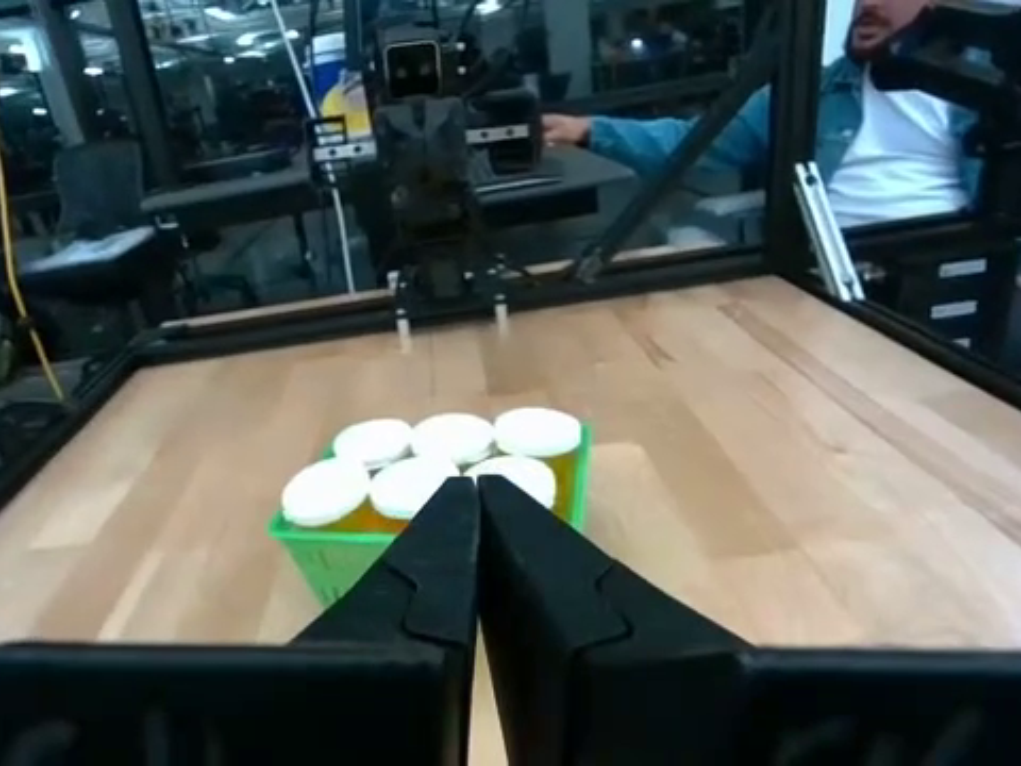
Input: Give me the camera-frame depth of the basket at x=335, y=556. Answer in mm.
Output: approx. 327 millimetres
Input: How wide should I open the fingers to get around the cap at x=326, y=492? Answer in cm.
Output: approx. 4.4 centimetres
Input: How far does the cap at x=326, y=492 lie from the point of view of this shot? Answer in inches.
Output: approx. 13.4 inches
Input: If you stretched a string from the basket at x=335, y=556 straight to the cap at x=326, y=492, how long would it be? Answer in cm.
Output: approx. 3.2 centimetres
